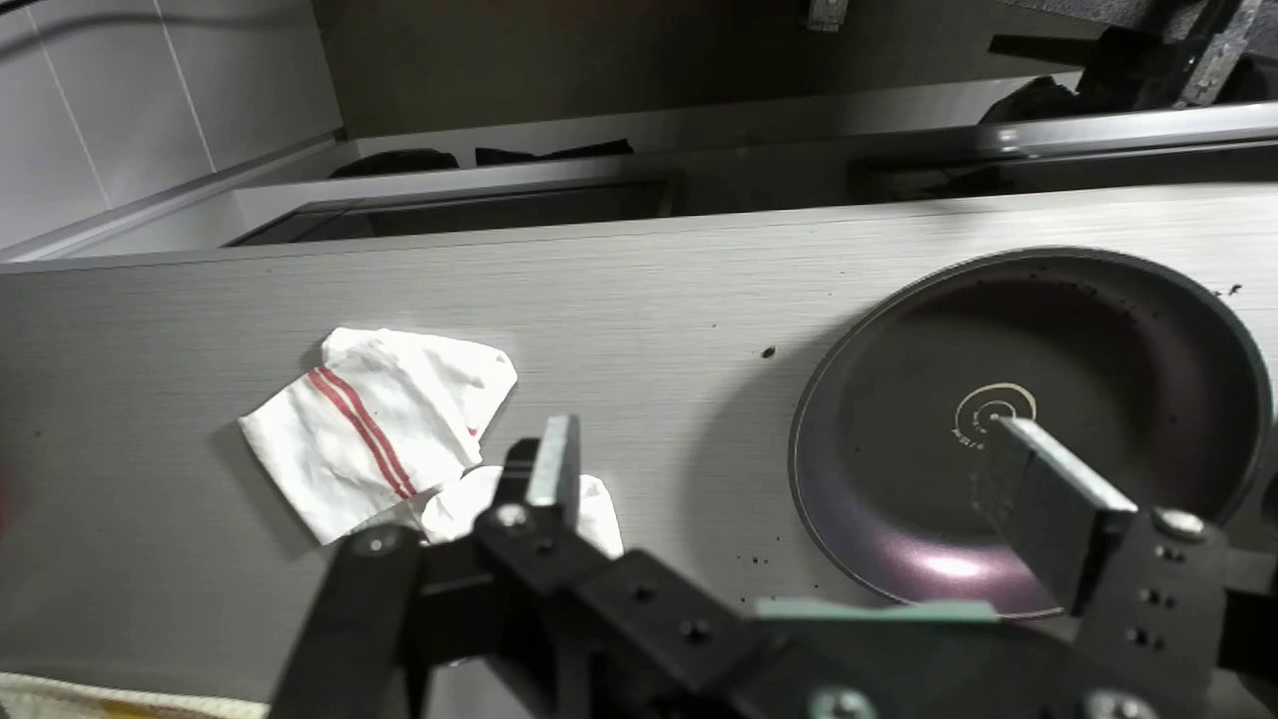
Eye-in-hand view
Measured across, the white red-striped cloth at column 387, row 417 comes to 159 mm.
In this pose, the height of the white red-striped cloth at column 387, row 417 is 38 mm.
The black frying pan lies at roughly 541 mm from the camera.
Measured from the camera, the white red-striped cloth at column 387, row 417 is 635 mm away.
